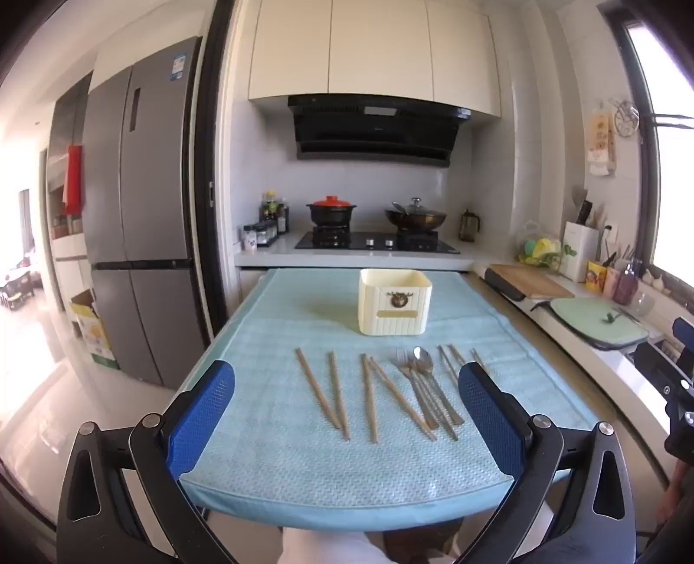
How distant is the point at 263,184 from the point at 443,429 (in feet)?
4.864

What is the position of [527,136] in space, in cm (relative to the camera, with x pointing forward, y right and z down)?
(92.3, 88.8, -73.1)

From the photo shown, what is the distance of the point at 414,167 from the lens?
1460 mm

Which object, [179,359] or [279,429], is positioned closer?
[279,429]

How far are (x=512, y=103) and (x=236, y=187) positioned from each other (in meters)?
1.367

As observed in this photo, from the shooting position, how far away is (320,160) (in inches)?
57.07

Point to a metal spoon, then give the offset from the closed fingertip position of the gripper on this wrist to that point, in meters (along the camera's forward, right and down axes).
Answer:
(423, 359), offset (0.374, 0.156, 0.109)

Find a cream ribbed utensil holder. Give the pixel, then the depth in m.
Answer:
(395,303), 0.590 m

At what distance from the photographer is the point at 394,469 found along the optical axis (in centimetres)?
29.2

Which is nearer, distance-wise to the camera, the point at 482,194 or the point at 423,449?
the point at 423,449

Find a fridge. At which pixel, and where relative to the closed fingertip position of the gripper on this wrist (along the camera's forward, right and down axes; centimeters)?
[139,208], offset (78.4, -93.2, -39.3)

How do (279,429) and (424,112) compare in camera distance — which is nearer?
(279,429)

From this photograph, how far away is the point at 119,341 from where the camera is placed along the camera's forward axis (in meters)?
1.187

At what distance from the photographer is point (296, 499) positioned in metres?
0.250

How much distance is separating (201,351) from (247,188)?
82.3 cm

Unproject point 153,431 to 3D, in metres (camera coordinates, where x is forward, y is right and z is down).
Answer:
(0.058, -0.059, 0.045)

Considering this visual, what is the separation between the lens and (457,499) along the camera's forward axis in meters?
0.241

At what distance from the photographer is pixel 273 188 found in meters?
1.496

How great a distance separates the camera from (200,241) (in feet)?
3.148

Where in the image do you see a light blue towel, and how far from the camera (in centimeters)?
(347, 469), 29.7 centimeters

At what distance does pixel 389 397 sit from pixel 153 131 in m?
1.309
